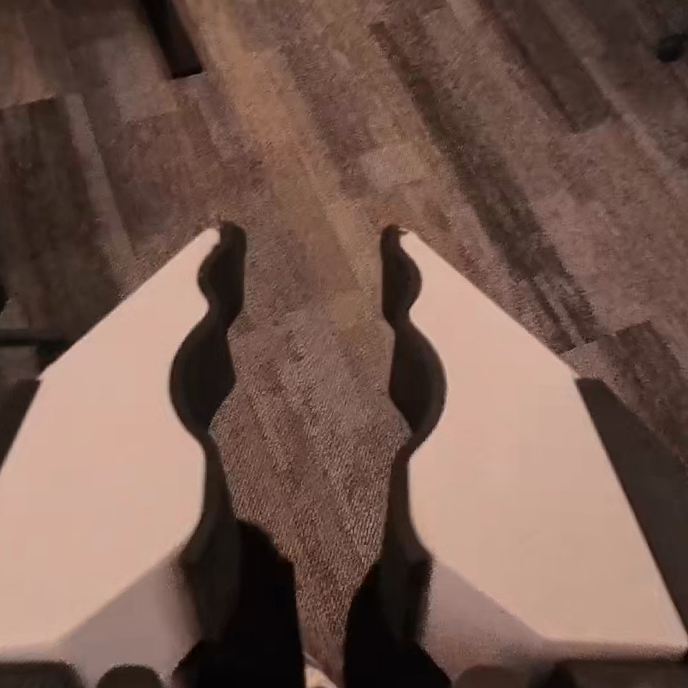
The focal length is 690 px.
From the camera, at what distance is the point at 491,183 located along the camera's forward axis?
163.9cm

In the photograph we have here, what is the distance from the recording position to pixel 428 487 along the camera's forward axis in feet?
0.264

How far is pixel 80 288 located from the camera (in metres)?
1.410

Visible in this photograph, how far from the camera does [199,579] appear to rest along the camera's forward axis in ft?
0.231

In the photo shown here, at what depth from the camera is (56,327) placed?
4.489ft

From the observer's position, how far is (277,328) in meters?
1.428

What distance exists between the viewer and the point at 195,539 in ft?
0.239

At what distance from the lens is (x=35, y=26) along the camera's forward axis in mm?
1669

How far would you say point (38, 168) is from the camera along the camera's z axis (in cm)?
151.1
